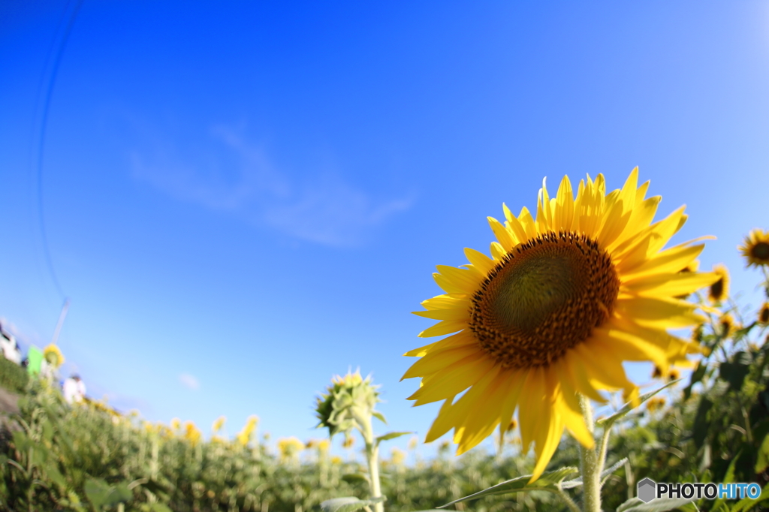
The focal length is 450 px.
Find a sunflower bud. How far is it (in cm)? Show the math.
Location: (348, 405)
Edges: (317, 426), (373, 384)
Span in the image = sqrt((373 - 317)^2 + (426 - 384)^2) = 70 px
Physical span: about 7.2 cm
Depth = focal length * physical span / span in the image = 450 * 7.2 / 70 = 46.3 cm
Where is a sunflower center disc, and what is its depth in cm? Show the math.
Location: (543, 299)
Edges: (481, 345), (606, 253)
Span in the image = sqrt((606 - 481)^2 + (345 - 253)^2) = 155 px
Physical span: about 9.9 cm
Depth = focal length * physical span / span in the image = 450 * 9.9 / 155 = 28.7 cm
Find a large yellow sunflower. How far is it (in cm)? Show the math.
Location: (555, 316)
Edges: (426, 441), (682, 210)
Span in the image = sqrt((682 - 426)^2 + (441 - 210)^2) = 345 px
Physical span: about 21.1 cm
Depth = focal length * physical span / span in the image = 450 * 21.1 / 345 = 27.5 cm
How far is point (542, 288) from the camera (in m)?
0.287
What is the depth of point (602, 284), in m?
0.269
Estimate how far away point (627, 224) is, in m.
0.279
